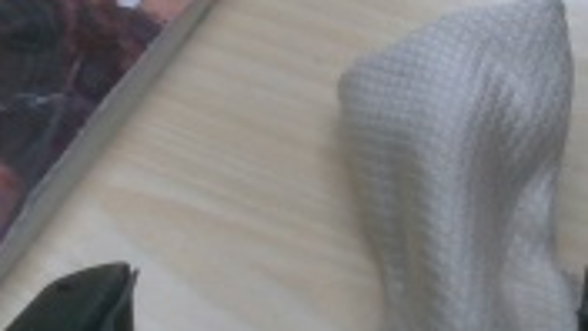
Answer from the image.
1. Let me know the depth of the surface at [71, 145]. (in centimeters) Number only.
18.7
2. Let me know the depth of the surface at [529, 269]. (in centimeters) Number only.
16.6
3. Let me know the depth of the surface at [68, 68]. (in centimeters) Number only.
20.4
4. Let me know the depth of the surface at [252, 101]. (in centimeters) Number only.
20.3
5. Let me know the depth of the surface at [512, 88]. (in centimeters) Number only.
17.4
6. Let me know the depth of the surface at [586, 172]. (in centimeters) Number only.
18.6
